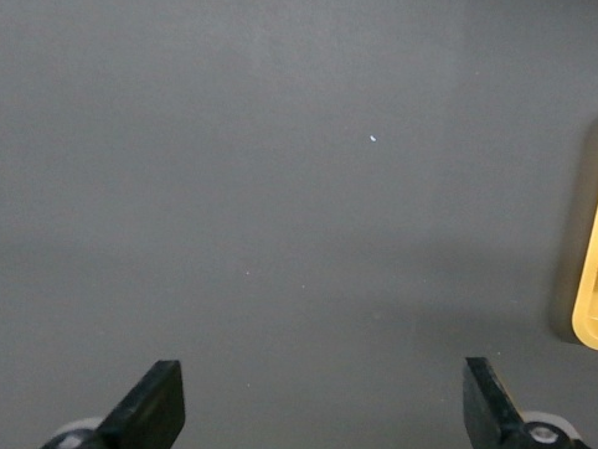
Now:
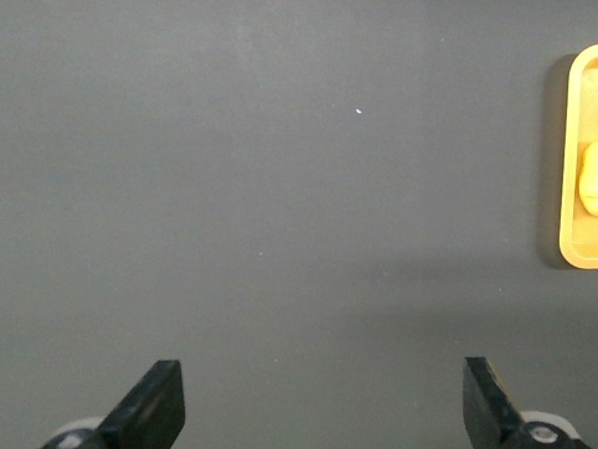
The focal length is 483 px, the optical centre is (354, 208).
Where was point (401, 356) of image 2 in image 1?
[380, 405]
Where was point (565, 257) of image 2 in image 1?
[576, 332]
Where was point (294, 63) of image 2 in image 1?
[310, 77]
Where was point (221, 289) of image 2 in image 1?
[200, 303]
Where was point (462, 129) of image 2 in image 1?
[483, 175]
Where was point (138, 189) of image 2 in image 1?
[128, 185]
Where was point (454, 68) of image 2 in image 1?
[485, 107]
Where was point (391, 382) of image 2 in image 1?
[365, 430]
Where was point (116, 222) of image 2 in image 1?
[101, 216]
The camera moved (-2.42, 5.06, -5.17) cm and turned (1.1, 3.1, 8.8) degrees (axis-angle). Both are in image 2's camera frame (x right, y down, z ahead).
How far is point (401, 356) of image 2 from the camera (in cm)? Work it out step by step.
In image 1: (380, 405)
Lens distortion: small
Corrected for the turn = (380, 405) rotated by (-1.1, -3.1, -8.8) degrees = (385, 411)
Disparity in y = 411 - 356 = 55 px
Pixels from centre = 411 - 208 = 203 px
Depth = (focal length × move down - pixels from centre × move ahead) / disparity = (483 × 5.06 - 203 × (-5.17)) / 55 = (2443.98 - (-1049.51)) / 55 = 3493.49 / 55 = 63.5 cm
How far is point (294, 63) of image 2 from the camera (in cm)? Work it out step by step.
In image 1: (310, 77)
Lens distortion: small
Corrected for the turn = (310, 77) rotated by (-1.1, -3.1, -8.8) degrees = (265, 96)
Disparity in y = 96 - 63 = 33 px
Pixels from centre = 96 - 208 = -112 px
Depth = (focal length × move down - pixels from centre × move ahead) / disparity = (483 × 5.06 - (-112) × (-5.17)) / 33 = (2443.98 - 579.04) / 33 = 1864.94 / 33 = 56.5 cm
